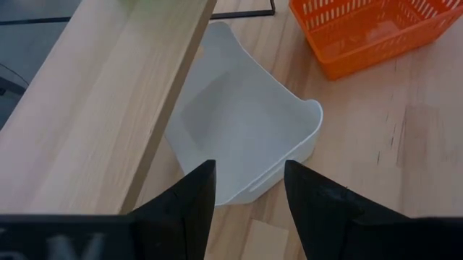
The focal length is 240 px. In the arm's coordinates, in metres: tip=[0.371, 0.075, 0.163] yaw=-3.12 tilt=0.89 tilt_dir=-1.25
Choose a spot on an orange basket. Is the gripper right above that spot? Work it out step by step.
Orange basket: pixel (360, 32)
Where the gripper would land: (298, 219)
Offset right in the image ~ 0.112 m
Offset up in the image ~ 0.227 m
Image right, in the arm's axes = (cos(yaw), sin(yaw)) = (cos(-3.12), sin(-3.12)) = (-1.000, -0.022)
Image up, in the arm's axes = (-sin(yaw), cos(yaw)) = (0.022, -1.000)
Move = offset right * image right + offset up * image up = 0.112 * (-1.000, -0.022) + 0.227 * (0.022, -1.000) = (-0.107, -0.229) m
Target = tip + move = (0.371, 0.075) + (-0.107, -0.229) = (0.264, -0.154) m
Length of the move = sqrt((-0.107)**2 + (-0.229)**2) = 0.253 m
Lined up (within 0.02 m)? 0.253 >= 0.02, so no
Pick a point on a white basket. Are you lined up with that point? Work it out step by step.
White basket: pixel (243, 125)
Where the gripper would land: (298, 219)
Offset right in the image ~ -0.055 m
Offset up in the image ~ 0.122 m
Image right, in the arm's axes = (cos(yaw), sin(yaw)) = (cos(-3.12), sin(-3.12)) = (-1.000, -0.022)
Image up, in the arm's axes = (-sin(yaw), cos(yaw)) = (0.022, -1.000)
Move = offset right * image right + offset up * image up = -0.055 * (-1.000, -0.022) + 0.122 * (0.022, -1.000) = (0.058, -0.121) m
Target = tip + move = (0.371, 0.075) + (0.058, -0.121) = (0.429, -0.046) m
Length of the move = sqrt(0.058**2 + (-0.121)**2) = 0.134 m
Lined up (within 0.02 m)? 0.134 >= 0.02, so no
